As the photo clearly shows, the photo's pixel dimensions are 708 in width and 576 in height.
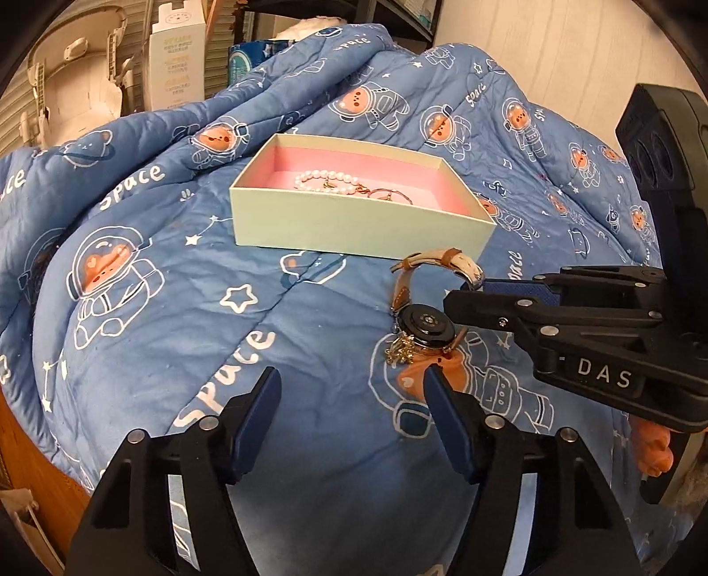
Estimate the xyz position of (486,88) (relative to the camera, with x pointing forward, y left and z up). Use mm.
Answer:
(340, -243, 382)

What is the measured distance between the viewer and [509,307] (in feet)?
0.346

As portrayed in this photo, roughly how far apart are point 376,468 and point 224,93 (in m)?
0.455

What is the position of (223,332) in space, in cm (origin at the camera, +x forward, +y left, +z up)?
(13.7, 7.2, -1.9)

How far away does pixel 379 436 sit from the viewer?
0.115 meters

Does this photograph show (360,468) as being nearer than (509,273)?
Yes

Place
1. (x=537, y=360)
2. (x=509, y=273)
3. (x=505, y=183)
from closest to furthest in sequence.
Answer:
(x=537, y=360) < (x=509, y=273) < (x=505, y=183)

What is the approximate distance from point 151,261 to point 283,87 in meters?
0.281

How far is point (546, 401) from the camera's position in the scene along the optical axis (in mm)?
137

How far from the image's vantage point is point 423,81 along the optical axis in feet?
0.998

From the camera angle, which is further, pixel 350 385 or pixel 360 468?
pixel 350 385

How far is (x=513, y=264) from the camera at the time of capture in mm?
237

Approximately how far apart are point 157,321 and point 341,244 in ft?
0.448

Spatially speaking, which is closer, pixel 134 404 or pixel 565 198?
pixel 134 404

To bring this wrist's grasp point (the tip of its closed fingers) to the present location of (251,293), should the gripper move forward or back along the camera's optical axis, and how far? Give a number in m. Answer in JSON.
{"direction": "forward", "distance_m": 0.030}

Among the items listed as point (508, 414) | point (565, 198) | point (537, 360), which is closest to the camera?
point (537, 360)

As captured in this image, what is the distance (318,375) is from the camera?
134 millimetres

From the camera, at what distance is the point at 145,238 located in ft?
0.540

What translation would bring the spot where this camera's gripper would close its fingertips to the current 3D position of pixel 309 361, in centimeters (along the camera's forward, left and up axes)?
(0.8, 2.3, 0.2)

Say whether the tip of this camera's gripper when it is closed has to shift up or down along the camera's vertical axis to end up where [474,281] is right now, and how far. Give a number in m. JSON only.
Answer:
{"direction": "up", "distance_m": 0.044}

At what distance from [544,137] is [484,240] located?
44.6 cm

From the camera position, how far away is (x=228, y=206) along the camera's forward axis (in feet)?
0.709

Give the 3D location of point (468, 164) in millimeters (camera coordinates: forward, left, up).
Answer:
(386, -192, 224)

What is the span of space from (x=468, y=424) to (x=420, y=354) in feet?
0.260

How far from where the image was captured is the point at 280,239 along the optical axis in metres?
0.190

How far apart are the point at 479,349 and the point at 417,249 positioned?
88mm

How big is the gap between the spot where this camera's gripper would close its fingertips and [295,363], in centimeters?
3.0
